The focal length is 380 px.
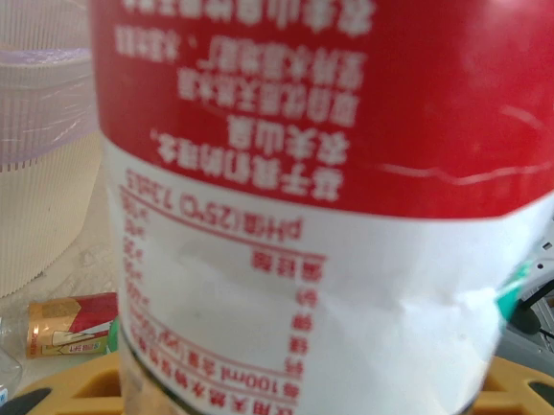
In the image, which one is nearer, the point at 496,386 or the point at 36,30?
the point at 496,386

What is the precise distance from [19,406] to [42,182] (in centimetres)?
35.9

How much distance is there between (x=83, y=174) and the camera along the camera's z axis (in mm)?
442

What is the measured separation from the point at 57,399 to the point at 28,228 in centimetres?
39.7

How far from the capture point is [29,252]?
1.379 feet

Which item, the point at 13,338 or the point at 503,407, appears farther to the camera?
the point at 13,338

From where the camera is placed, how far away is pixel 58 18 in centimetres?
43.1

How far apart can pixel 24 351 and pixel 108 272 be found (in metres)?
0.152

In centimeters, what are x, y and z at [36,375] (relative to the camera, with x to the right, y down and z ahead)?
(-24.9, 17.4, 38.6)

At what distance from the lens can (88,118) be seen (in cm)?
36.3

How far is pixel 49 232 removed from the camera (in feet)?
1.424

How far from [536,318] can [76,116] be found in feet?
3.364

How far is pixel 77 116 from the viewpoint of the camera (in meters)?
0.340

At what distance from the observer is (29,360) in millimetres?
386

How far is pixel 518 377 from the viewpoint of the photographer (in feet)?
0.210

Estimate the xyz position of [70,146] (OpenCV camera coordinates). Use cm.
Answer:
(-20.2, -6.0, 36.4)

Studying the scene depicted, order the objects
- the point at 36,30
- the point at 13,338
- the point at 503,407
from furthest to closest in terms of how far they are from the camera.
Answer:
the point at 36,30 > the point at 13,338 > the point at 503,407

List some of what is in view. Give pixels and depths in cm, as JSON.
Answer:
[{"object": "small orange-labelled bottle", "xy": [69, 324], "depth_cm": 38.6}]
